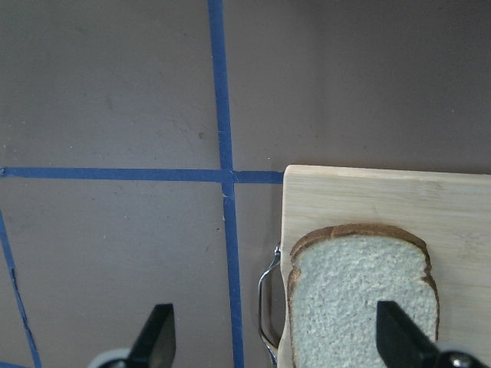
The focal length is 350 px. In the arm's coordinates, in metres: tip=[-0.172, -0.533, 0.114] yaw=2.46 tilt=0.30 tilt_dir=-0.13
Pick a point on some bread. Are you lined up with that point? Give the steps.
Bread: at (351, 266)
Going straight down, the gripper lands at: (299, 231)
Gap right in the picture ≈ 0.037 m
Gap up in the picture ≈ -0.019 m
Picture right, in the arm's axes = (cos(yaw), sin(yaw)) = (cos(2.46), sin(2.46)) = (-0.777, 0.630)
Picture up, in the arm's axes = (-sin(yaw), cos(yaw)) = (-0.630, -0.777)
Move = gap right * picture right + gap up * picture up = 0.037 * (-0.777, 0.630) + (-0.019) * (-0.630, -0.777) = (-0.017, 0.038) m
New position = tip + move = (-0.172, -0.533) + (-0.017, 0.038) = (-0.189, -0.495) m
Distance to move = sqrt((-0.017)^2 + 0.038^2) = 0.042 m
Lined up (within 0.02 m)? 0.042 >= 0.02, so no
